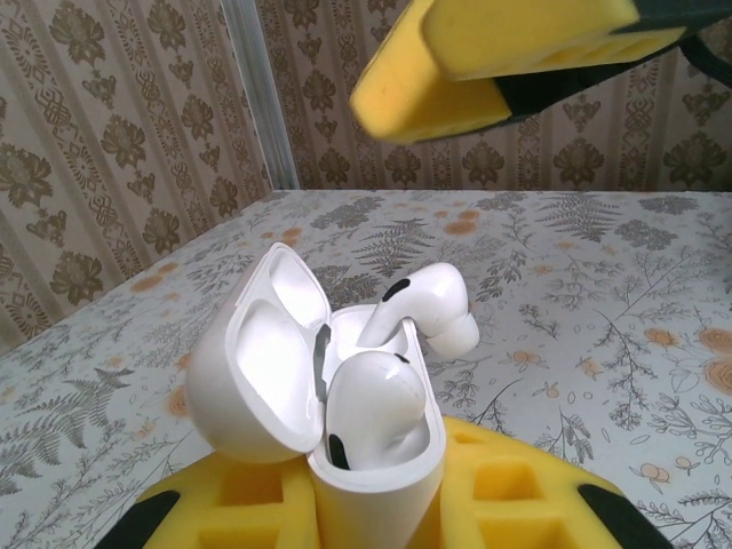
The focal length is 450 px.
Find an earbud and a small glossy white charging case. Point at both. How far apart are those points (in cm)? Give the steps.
Earbud: at (378, 394), depth ~ 6.3 cm
Small glossy white charging case: at (245, 351), depth ~ 6.4 cm
Difference in the image plane ~ 2.0 cm
Depth difference = 6.4 - 6.3 = 0.1 cm
Total distance = sqrt(difference in the image plane**2 + depth difference**2) = sqrt(2.0**2 + 0.1**2) = 2.0 cm
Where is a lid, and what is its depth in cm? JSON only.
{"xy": [255, 386], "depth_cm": 6.0}
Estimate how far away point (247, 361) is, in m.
0.063
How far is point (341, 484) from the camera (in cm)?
5.9
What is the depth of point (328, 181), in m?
0.872
